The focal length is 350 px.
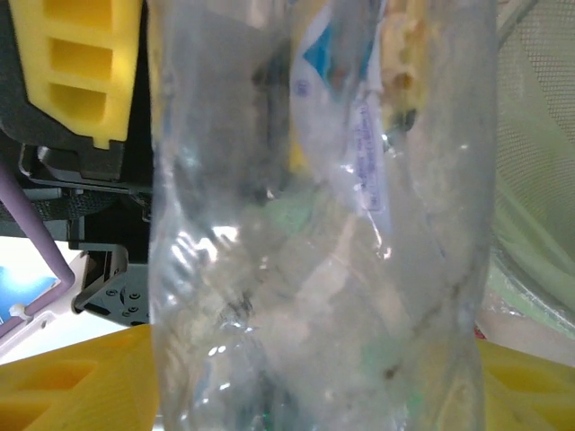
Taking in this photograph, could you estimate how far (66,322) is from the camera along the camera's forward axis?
0.762 feet

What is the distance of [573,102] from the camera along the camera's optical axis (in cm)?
26.0

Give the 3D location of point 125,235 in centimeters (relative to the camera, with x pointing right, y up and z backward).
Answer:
(-9.2, -1.2, -20.1)

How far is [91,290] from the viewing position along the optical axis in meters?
0.217

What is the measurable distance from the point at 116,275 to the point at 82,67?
162 mm

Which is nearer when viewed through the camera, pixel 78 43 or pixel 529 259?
pixel 78 43

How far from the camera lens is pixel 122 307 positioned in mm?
221

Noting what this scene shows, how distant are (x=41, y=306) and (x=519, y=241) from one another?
304 millimetres

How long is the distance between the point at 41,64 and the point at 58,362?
58 mm

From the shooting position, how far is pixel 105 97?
0.074 meters

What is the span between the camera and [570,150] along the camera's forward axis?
28.5cm

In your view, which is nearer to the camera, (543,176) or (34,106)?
(34,106)

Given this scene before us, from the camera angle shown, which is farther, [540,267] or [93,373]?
[540,267]

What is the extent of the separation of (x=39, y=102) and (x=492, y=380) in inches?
4.11

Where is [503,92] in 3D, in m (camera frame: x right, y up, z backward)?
(0.141, 0.080, -0.226)

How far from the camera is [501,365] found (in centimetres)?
7.1

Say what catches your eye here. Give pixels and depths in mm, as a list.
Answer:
- pale green liner (539, 135): 259 mm

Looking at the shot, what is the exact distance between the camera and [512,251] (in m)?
0.172
